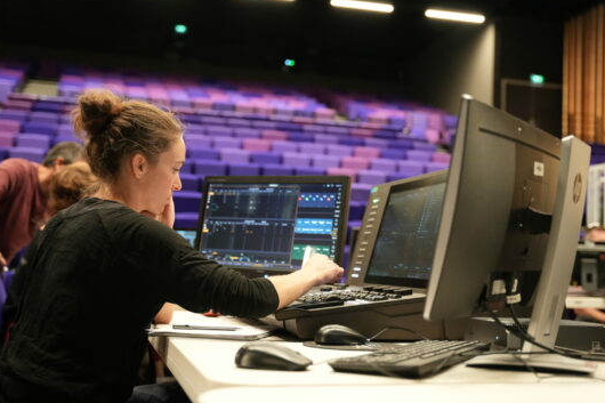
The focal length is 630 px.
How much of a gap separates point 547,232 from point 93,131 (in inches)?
34.2

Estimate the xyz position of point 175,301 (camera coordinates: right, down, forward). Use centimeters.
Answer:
(-21, 17, 106)

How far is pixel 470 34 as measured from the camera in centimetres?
1032

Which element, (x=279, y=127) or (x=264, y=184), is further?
(x=279, y=127)

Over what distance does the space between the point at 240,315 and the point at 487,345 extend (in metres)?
0.44

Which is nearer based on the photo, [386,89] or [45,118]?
[45,118]

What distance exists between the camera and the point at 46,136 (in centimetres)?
631

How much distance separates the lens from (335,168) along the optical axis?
6.70m

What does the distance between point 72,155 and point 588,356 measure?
2.24 m

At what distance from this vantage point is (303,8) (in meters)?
10.7

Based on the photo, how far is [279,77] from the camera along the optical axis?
12.2 meters

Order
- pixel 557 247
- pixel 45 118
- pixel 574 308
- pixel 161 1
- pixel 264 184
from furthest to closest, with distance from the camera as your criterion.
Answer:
pixel 161 1 → pixel 45 118 → pixel 574 308 → pixel 264 184 → pixel 557 247

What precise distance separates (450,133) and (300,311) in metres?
8.63

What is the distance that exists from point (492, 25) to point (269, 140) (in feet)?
14.3

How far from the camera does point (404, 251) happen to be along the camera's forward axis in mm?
1494

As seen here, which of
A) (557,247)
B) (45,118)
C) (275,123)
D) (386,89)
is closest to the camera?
(557,247)

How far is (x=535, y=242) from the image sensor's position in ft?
3.52

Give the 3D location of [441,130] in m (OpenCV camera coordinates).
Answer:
(2.11, -1.08, 9.62)

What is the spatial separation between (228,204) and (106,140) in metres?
0.68

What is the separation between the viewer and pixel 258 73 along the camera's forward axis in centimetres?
1218

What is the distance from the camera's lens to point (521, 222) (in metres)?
1.02

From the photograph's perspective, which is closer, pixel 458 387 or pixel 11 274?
pixel 458 387

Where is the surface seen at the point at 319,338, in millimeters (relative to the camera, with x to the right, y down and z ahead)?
(30, 248, 1141)
